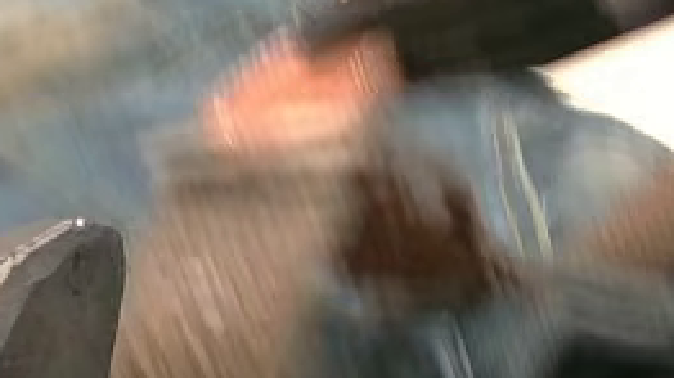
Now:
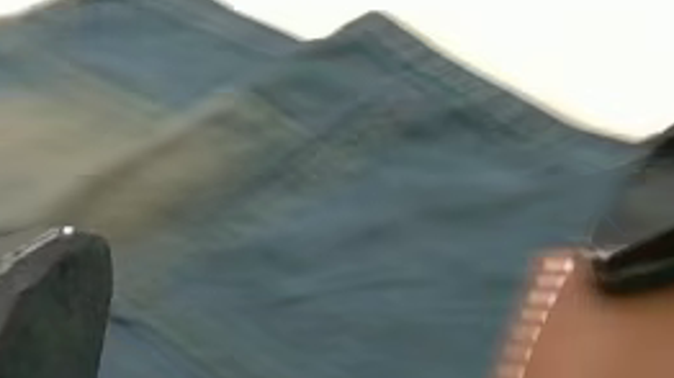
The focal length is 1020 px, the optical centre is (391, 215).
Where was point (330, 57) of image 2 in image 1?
out of view
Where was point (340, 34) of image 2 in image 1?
out of view
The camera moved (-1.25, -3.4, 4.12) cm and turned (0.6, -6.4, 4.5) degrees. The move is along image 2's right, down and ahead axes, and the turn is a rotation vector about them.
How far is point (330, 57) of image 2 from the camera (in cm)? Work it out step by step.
In image 1: out of view, so can't triangulate
Depth by eye ≈ 40.3 cm
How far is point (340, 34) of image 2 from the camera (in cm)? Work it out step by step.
In image 1: out of view, so can't triangulate
Depth by eye ≈ 41.0 cm
